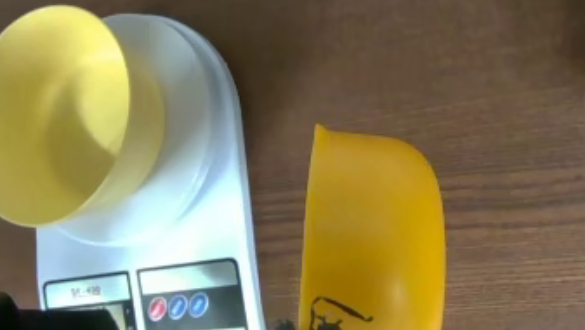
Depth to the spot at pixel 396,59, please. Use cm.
approximately 31.8 centimeters
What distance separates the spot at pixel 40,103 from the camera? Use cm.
approximately 35.2 centimeters
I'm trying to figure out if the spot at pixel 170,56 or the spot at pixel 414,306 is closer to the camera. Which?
the spot at pixel 414,306
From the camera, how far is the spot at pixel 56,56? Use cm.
approximately 34.2 centimeters
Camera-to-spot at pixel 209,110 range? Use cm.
approximately 32.2 centimeters
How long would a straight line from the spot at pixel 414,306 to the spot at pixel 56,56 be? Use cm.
approximately 30.0 centimeters
